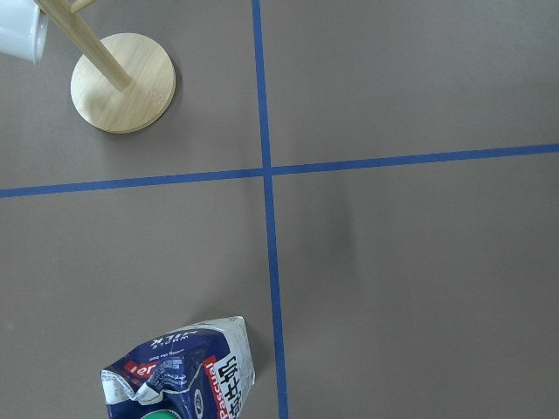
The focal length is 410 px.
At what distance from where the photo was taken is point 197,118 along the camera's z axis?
49.1 cm

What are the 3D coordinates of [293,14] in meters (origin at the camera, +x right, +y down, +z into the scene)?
(0.017, -0.247, 0.508)

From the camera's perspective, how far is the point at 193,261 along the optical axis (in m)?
0.461

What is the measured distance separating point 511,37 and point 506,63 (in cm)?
3.4

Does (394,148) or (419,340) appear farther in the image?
(394,148)

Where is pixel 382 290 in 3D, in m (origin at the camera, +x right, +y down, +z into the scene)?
(0.112, 0.086, 0.444)

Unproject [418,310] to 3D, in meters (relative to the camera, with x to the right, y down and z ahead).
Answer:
(0.150, 0.106, 0.439)

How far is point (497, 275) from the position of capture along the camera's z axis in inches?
17.35

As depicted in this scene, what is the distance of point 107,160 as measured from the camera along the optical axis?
1.600 ft

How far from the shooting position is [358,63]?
19.36 inches

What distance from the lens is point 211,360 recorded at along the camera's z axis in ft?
0.991

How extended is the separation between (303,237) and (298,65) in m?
0.211

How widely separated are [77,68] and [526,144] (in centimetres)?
54.1

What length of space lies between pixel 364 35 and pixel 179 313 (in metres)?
0.397

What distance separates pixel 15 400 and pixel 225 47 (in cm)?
47.4

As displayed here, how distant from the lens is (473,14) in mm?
495

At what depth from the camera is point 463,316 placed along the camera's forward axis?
43.5 centimetres

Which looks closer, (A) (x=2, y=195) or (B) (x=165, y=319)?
(B) (x=165, y=319)

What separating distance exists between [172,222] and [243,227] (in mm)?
83

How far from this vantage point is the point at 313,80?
0.491 metres
